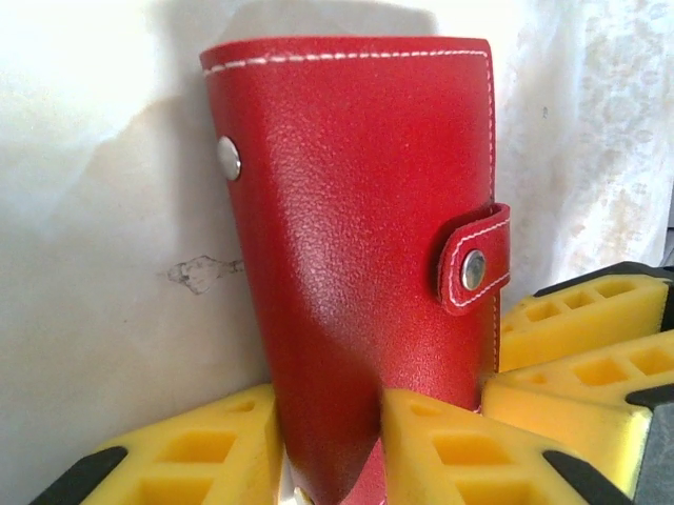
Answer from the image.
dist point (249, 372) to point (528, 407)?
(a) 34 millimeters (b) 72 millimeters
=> b
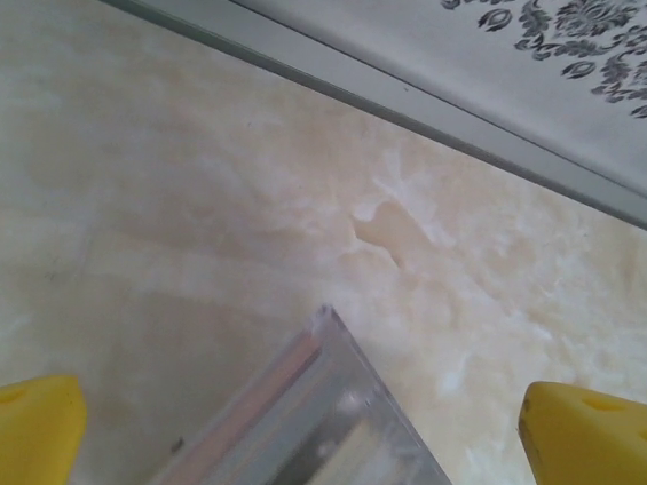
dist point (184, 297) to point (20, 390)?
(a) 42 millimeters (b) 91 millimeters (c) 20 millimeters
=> b
